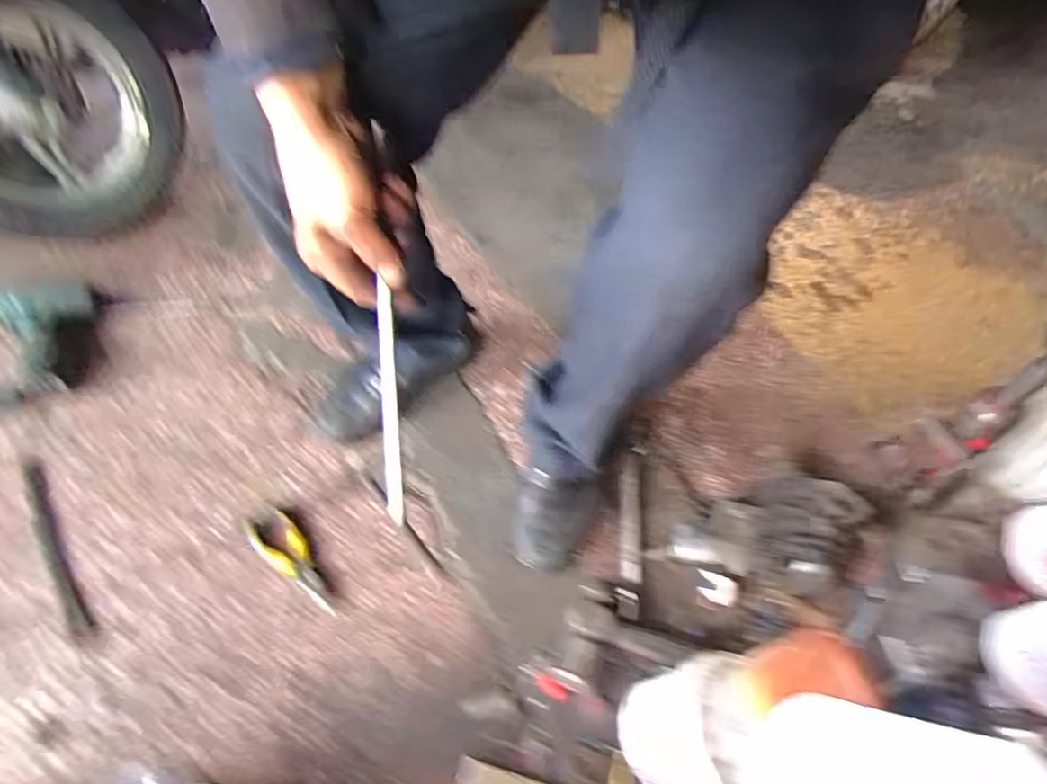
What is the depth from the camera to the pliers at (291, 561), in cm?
66.2
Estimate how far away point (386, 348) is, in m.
0.41
